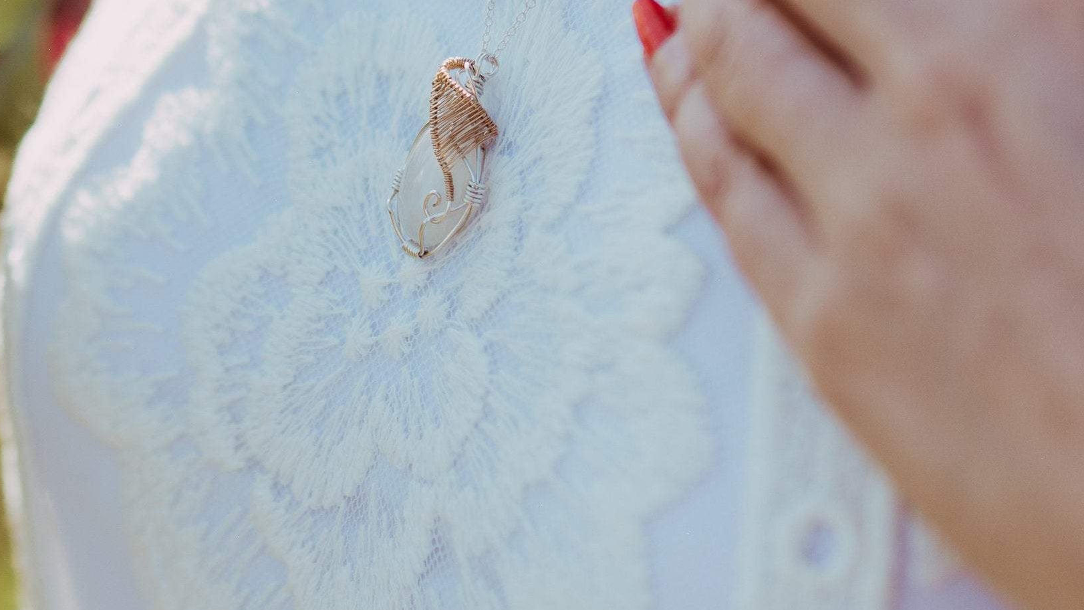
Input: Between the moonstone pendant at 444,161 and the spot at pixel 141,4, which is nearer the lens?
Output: The moonstone pendant at 444,161
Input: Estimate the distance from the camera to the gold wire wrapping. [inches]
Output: 13.6 inches
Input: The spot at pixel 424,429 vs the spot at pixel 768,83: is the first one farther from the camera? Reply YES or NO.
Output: YES
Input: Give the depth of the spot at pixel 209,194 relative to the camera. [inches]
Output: 15.3 inches
